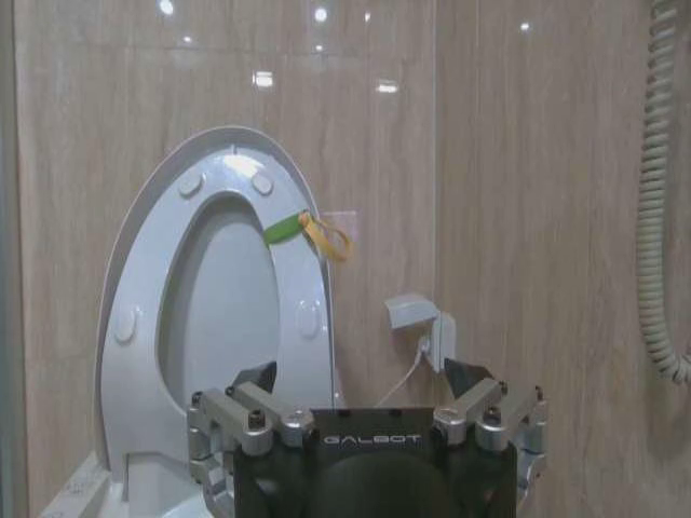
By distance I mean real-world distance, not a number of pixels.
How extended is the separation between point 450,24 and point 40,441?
1.29m

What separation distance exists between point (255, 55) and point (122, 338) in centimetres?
61.1

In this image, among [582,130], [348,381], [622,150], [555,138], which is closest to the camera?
[622,150]

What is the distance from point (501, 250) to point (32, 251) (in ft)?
3.62

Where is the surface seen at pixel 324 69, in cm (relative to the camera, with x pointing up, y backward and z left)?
(38.3, -91.4, 6.1)

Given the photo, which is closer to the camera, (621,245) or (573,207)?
(621,245)

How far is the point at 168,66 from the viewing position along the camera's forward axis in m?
0.88

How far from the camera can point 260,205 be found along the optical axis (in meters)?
0.62

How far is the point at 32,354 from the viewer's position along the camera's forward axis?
880 millimetres

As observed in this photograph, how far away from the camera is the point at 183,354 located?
0.61 meters

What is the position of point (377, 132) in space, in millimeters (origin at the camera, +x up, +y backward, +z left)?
(266, -938, -79)

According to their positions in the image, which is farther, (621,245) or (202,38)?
(202,38)

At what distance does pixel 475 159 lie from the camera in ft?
2.34

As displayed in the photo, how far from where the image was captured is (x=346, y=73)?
92.0 centimetres

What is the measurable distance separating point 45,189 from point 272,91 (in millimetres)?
602

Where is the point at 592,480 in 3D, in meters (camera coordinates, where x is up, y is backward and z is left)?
(-0.197, -0.417, -0.296)

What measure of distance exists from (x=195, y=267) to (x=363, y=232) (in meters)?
0.46

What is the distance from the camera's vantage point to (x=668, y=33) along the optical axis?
1.000 ft

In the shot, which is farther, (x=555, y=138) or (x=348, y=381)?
(x=348, y=381)

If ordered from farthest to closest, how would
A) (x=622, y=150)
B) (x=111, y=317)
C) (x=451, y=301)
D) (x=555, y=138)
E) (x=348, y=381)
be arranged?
(x=348, y=381) → (x=451, y=301) → (x=111, y=317) → (x=555, y=138) → (x=622, y=150)

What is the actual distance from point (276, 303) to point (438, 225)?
19.44 inches

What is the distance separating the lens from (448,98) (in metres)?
0.85

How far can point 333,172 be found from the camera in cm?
93.5
